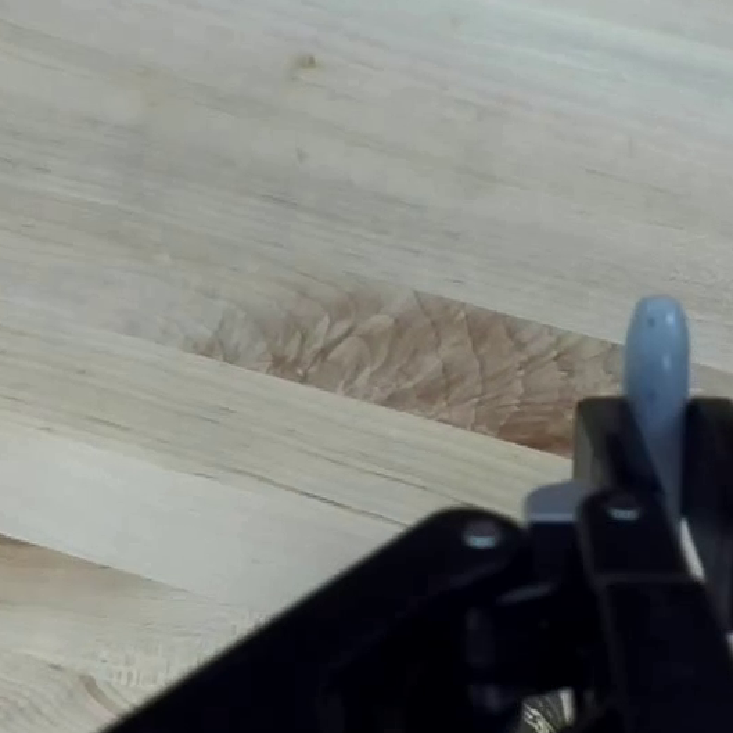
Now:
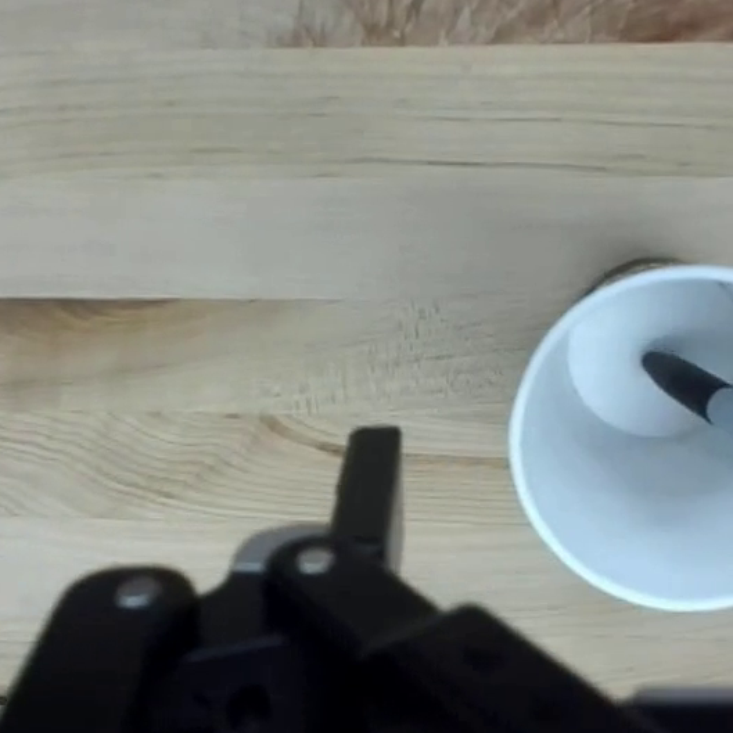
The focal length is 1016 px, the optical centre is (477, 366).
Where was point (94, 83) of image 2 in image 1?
[19, 335]
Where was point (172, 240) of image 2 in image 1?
[47, 491]
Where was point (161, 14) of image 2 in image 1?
[96, 294]
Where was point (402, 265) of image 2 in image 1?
[250, 575]
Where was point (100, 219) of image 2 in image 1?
out of view
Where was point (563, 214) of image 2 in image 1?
hidden
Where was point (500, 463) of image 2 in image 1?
out of view
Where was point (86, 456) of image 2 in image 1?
out of view
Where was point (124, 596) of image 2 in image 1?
on the gripper
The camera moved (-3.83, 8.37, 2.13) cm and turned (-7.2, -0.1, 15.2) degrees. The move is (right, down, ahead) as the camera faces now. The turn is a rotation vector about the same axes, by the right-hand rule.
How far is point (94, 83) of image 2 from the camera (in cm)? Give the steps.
Match in image 1: (19, 335)
Lens distortion: small
Corrected for the turn = (19, 335) rotated by (7.2, 0.1, -15.2) degrees = (10, 330)
Shift in y = 330 - 83 = 247 px
Pixels from centre = 330 - 366 = -36 px
Depth = (focal length * move down - pixels from centre * move ahead) / shift = (1016 * 8.37 - (-36) * 2.13) / 247 = (8503.92 - (-76.68)) / 247 = 8580.6 / 247 = 34.7 cm
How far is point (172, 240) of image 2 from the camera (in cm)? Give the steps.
Match in image 1: (47, 491)
Lens distortion: small
Corrected for the turn = (47, 491) rotated by (7.2, 0.1, -15.2) degrees = (86, 470)
Shift in y = 470 - 240 = 230 px
Pixels from centre = 470 - 366 = 104 px
Depth = (focal length * move down - pixels from centre * move ahead) / shift = (1016 * 8.37 - 104 * 2.13) / 230 = (8503.92 - 221.52) / 230 = 8282.4 / 230 = 36.0 cm
